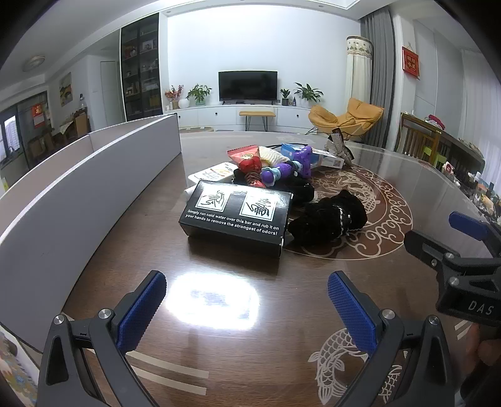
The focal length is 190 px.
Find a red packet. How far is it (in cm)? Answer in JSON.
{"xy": [247, 154], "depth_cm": 23.7}
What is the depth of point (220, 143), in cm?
46.6
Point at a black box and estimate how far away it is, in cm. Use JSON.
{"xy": [236, 215], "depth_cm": 17.4}
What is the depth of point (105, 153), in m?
0.182
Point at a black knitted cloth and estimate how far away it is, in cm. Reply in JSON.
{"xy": [329, 215], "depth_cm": 17.5}
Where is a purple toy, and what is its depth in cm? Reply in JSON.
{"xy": [288, 169], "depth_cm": 24.6}
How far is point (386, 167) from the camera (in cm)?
38.1
